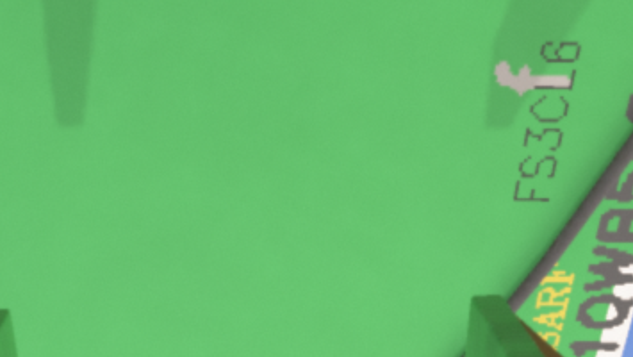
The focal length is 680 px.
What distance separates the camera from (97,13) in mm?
134

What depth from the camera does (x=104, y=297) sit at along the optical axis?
16.1cm

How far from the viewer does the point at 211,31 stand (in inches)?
5.43

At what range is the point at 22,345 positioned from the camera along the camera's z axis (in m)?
0.165

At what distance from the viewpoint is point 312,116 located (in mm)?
148

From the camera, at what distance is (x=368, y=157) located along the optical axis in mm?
153

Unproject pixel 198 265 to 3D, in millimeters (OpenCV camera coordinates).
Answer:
(-28, 21, 160)

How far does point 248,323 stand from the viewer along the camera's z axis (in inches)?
6.62

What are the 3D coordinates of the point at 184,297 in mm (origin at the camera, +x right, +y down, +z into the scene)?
(-32, 29, 163)

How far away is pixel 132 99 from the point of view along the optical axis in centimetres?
14.2

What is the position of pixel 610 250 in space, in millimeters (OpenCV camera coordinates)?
(67, 16, 169)

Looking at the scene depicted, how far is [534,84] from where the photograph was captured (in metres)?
0.150
